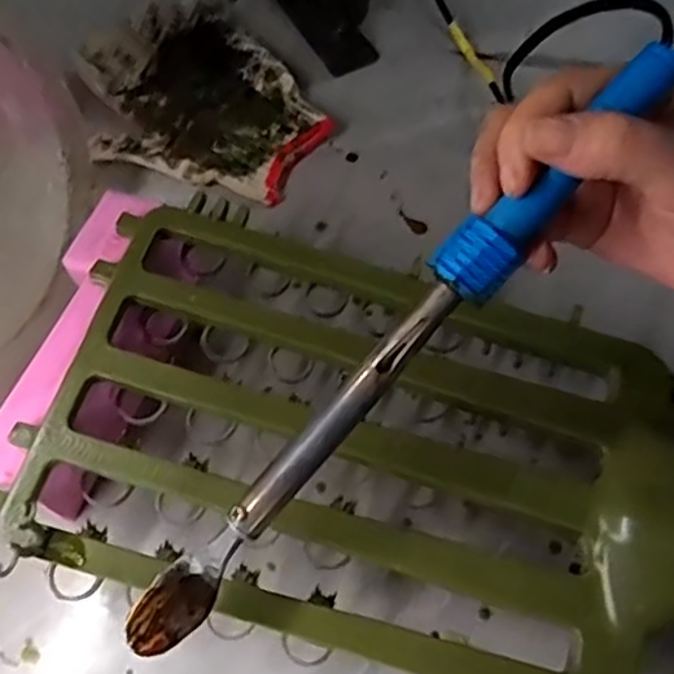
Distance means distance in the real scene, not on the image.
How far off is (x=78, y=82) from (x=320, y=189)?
19.4cm

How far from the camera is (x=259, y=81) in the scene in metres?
0.530

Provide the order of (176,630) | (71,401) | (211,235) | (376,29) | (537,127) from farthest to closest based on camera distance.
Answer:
1. (376,29)
2. (211,235)
3. (71,401)
4. (176,630)
5. (537,127)

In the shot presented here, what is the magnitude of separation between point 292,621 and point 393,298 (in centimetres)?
16.0

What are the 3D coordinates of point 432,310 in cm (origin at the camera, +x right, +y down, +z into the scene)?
(3.4, -1.0, 26.9)

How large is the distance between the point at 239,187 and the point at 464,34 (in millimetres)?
211

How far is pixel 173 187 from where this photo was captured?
50.0 centimetres

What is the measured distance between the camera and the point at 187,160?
0.491 metres

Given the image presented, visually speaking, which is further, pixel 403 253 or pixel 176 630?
pixel 403 253

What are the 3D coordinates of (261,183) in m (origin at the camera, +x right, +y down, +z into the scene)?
(-0.049, -0.100, 0.488)

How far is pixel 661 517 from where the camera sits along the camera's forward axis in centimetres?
32.4

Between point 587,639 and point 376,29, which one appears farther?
point 376,29

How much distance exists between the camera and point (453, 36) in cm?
55.6

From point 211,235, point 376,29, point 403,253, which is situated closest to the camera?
point 211,235

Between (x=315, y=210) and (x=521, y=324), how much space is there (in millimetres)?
178

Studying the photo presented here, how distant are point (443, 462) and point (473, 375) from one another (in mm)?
45

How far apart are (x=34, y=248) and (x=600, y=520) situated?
1.133 feet

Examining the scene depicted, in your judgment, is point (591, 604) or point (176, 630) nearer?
point (176, 630)

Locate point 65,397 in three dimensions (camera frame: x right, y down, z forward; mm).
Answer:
(-125, 28, 345)

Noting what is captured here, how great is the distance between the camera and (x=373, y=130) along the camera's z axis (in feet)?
1.811

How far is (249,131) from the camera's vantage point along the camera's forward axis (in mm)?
510

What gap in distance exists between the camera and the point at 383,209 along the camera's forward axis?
0.496 meters

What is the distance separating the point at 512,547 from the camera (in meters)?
0.386
